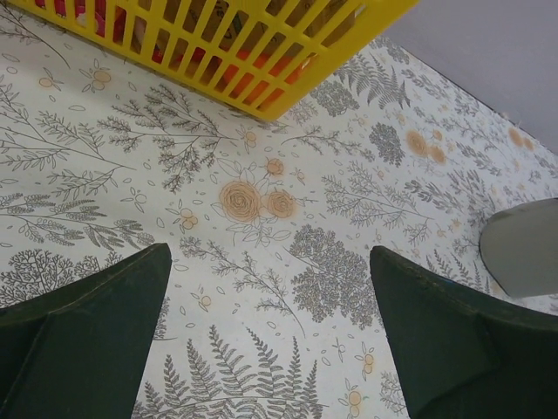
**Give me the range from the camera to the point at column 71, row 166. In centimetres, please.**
25.2 cm

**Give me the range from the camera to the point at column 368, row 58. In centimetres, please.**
48.2 cm

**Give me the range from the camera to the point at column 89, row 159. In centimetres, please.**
25.9 cm

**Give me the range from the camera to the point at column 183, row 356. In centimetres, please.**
24.2 cm

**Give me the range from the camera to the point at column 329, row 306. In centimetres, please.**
31.2 cm

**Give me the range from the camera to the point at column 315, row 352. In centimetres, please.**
29.0 cm

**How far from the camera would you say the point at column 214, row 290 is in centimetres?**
26.9 cm

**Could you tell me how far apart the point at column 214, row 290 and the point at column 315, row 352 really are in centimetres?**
10.2 cm

